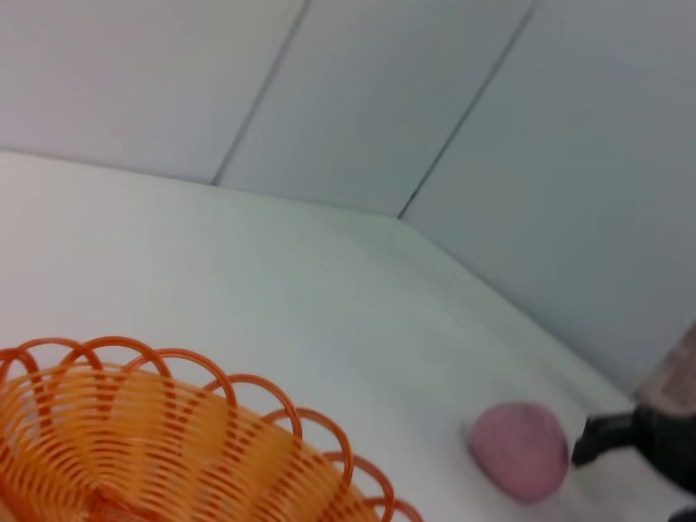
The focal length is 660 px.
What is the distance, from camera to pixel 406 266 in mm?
721

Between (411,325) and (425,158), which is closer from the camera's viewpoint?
(411,325)

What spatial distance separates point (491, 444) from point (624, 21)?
1.808 feet

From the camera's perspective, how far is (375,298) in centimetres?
58.3

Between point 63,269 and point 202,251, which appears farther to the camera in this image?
point 202,251

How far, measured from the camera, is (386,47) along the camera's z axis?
643mm

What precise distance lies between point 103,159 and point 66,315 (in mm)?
211

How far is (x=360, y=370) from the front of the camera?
1.462ft

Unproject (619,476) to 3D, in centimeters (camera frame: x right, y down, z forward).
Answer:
(22.6, 17.3, 54.4)

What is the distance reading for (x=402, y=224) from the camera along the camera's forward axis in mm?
883

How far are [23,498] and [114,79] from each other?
12.64 inches

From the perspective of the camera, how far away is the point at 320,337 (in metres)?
0.45

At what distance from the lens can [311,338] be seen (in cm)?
44.5

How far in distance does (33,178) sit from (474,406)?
1.135 feet

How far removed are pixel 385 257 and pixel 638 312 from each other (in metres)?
0.30

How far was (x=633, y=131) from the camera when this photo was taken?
74.7 centimetres

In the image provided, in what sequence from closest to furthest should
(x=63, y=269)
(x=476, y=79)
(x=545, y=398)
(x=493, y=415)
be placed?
(x=63, y=269) < (x=493, y=415) < (x=545, y=398) < (x=476, y=79)

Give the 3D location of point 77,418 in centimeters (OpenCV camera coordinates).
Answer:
(-9.8, 5.8, 25.0)

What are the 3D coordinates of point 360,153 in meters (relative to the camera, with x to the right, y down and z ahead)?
(0.022, -0.121, 0.727)

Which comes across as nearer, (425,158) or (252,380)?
(252,380)

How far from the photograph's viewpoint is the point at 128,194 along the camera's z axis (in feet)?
1.59

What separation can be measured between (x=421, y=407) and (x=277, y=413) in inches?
7.04

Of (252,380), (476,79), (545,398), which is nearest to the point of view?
(252,380)
